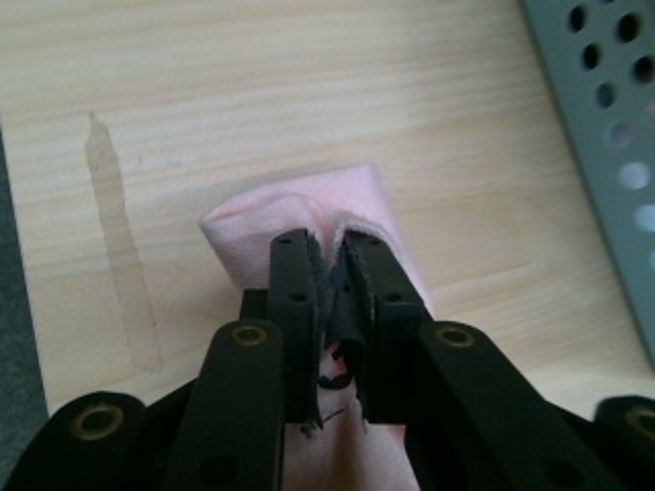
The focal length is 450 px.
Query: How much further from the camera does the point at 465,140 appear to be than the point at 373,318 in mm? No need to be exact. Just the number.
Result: 95
